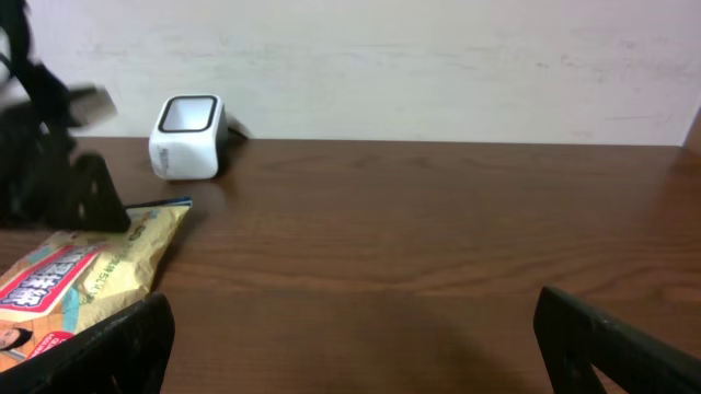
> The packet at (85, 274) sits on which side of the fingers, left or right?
Left
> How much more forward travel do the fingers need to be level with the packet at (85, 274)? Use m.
0.164 meters
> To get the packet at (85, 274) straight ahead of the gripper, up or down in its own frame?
Down
